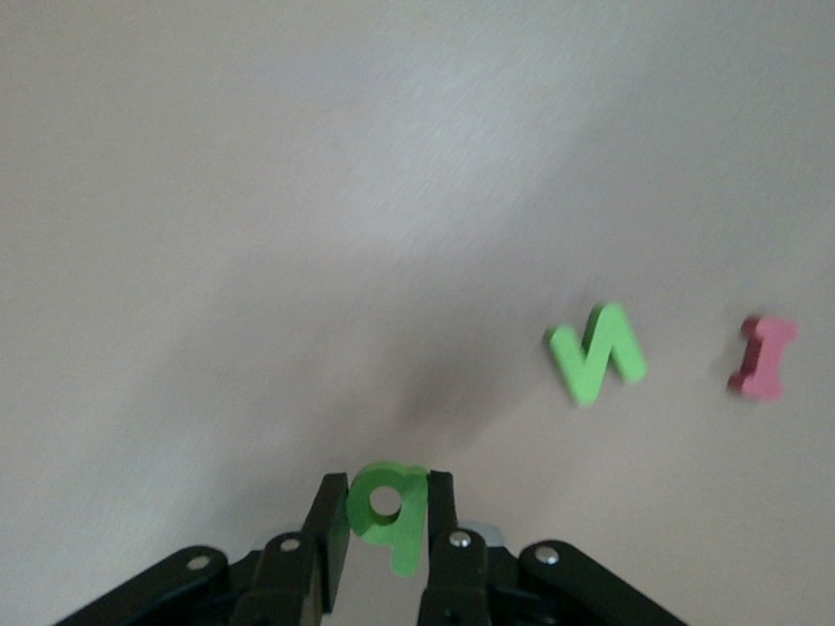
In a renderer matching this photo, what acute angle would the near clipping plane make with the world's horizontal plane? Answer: 6°
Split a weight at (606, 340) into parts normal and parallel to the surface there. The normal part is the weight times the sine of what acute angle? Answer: 84°
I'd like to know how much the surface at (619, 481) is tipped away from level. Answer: 0°
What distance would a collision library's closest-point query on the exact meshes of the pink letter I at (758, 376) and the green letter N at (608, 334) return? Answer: 3.6 cm
